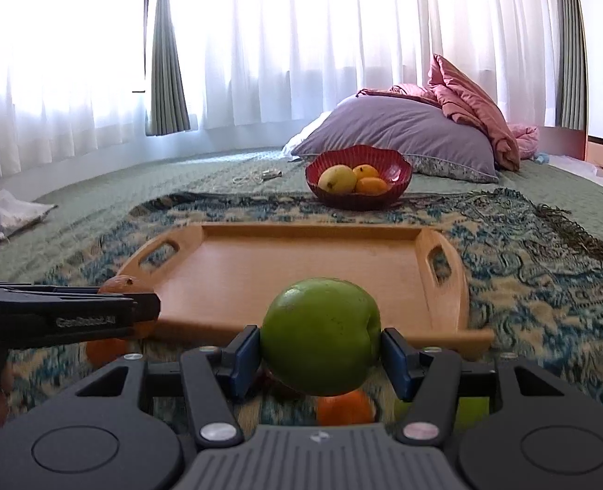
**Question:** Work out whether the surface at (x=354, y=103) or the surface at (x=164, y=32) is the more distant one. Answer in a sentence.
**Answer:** As for the surface at (x=354, y=103) and the surface at (x=164, y=32), the farther away is the surface at (x=164, y=32).

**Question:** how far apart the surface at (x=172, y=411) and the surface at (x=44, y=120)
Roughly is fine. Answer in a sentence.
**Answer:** The straight-line distance between the surface at (x=172, y=411) and the surface at (x=44, y=120) is 140 centimetres.

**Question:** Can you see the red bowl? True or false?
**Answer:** true

